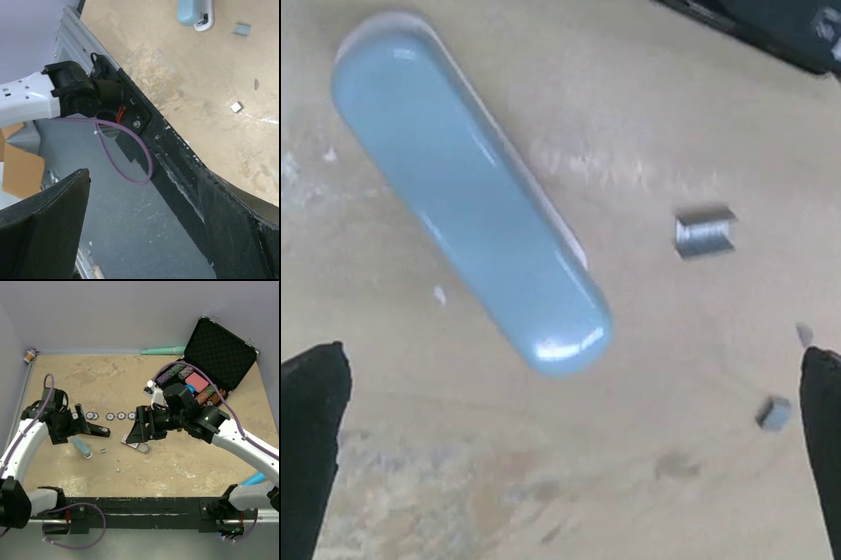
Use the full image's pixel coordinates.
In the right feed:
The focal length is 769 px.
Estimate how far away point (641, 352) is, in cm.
29.1
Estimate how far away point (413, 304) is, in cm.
25.3
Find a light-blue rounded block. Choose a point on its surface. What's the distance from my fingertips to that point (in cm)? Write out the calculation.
Where the fingertips would meet: at (574, 360), depth: about 14.8 cm
Light-blue rounded block: at (462, 211), depth: about 19.4 cm
Ahead = object depth - fingertip depth = 19.4 - 14.8 = 4.6 cm
Right of the fingertips: about -3.1 cm
Down from the fingertips: about -3.0 cm
Total distance = sqrt(ahead^2 + right^2 + down^2) = sqrt(4.6^2 + (-3.1)^2 + (-3.0)^2) = 6.3 cm
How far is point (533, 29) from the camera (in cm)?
22.2
